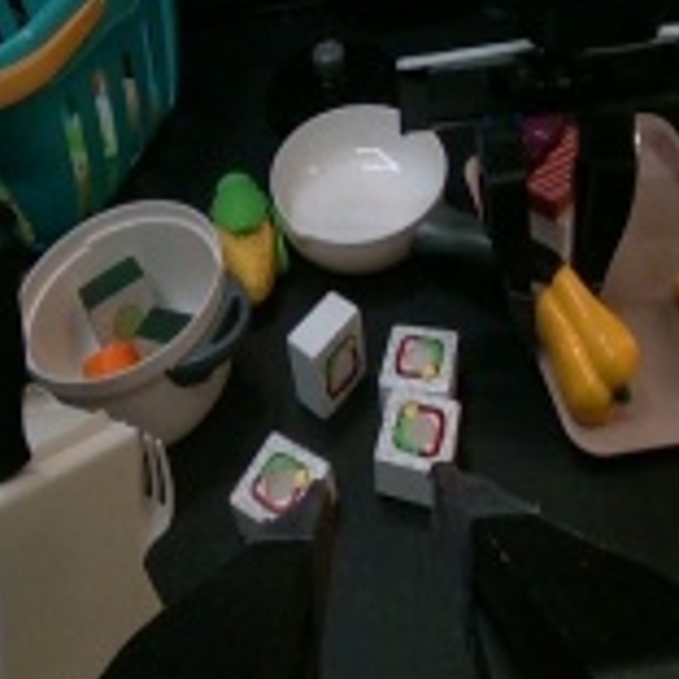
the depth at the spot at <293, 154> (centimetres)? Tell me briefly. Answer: That's 41.1 cm.
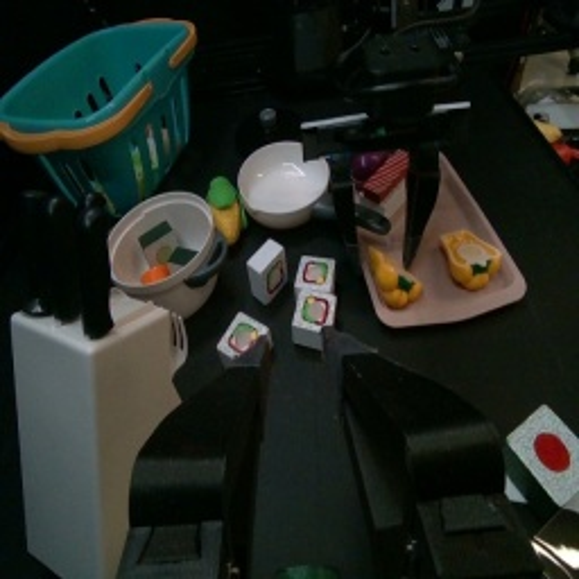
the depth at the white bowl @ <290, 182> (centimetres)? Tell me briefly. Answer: That's 40.5 cm.
